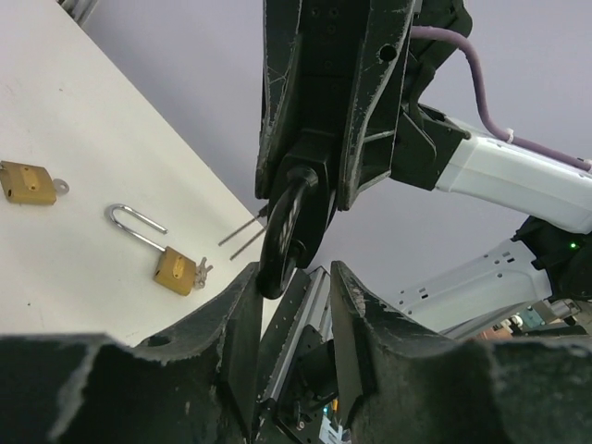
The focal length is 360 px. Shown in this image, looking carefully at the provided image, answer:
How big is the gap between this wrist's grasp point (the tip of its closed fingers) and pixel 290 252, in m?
0.009

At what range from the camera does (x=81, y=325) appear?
328 millimetres

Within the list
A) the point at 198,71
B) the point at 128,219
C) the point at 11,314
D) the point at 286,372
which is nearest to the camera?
the point at 11,314

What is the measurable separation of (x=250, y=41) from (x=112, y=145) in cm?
33.0

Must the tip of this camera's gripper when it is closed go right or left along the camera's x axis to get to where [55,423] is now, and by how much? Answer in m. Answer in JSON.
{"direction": "left", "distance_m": 0.018}

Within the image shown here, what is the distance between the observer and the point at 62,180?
0.402 metres

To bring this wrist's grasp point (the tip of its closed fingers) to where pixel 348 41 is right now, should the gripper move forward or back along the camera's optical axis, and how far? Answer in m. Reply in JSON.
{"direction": "forward", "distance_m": 0.027}

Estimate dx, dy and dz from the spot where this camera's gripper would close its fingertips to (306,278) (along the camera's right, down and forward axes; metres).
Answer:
(0.012, 0.099, 0.593)

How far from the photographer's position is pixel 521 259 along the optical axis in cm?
39.4

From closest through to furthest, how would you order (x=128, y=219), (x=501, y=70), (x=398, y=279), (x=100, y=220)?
(x=100, y=220), (x=128, y=219), (x=501, y=70), (x=398, y=279)

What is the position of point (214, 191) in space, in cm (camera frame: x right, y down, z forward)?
(-15.9, -5.3, 65.7)

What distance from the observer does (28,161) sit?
1.293 ft

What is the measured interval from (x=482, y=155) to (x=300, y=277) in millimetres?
475

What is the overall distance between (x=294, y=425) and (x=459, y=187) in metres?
0.336

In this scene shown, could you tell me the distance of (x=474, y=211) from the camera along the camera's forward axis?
69.3 cm

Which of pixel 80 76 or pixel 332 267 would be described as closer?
pixel 332 267

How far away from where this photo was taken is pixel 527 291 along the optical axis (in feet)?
1.284

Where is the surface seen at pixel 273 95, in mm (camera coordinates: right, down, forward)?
(-13, -57, 164)

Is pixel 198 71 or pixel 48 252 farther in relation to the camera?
pixel 198 71

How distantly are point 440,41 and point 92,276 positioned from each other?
0.380m

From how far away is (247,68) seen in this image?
69.4 cm

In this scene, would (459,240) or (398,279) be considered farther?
(398,279)

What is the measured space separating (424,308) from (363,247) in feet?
1.127

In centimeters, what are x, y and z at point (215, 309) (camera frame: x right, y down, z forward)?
(-2.2, 2.3, 9.3)

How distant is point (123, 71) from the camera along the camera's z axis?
29.30 inches

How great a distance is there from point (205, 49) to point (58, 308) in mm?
559

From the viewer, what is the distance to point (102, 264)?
1.263 ft
